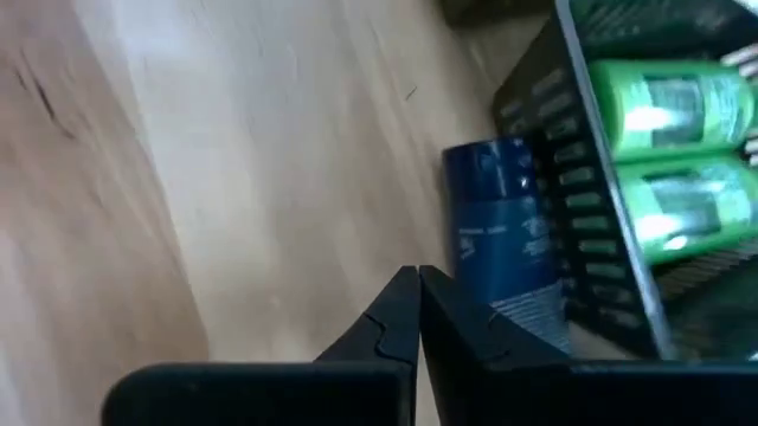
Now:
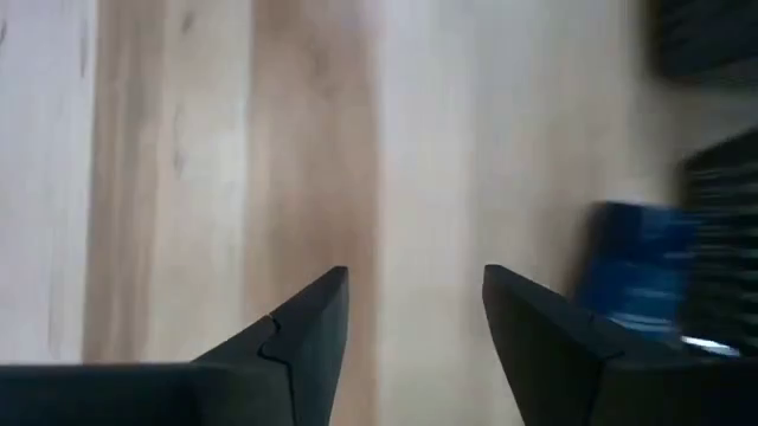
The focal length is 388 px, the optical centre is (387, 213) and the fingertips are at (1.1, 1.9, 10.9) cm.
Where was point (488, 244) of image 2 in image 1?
[341, 246]
